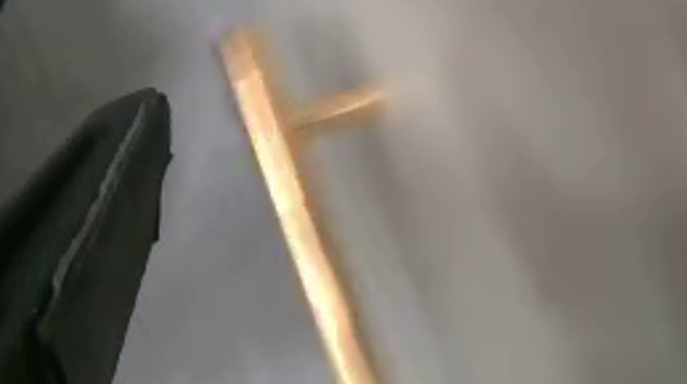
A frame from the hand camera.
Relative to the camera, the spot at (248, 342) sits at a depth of 65.5 cm.
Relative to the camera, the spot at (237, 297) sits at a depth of 65.6 cm.
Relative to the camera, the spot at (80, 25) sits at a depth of 65.9 cm.
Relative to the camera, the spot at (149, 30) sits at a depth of 66.4 cm.
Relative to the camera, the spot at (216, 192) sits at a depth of 66.0 cm.
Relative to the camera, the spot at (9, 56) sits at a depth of 65.2 cm.
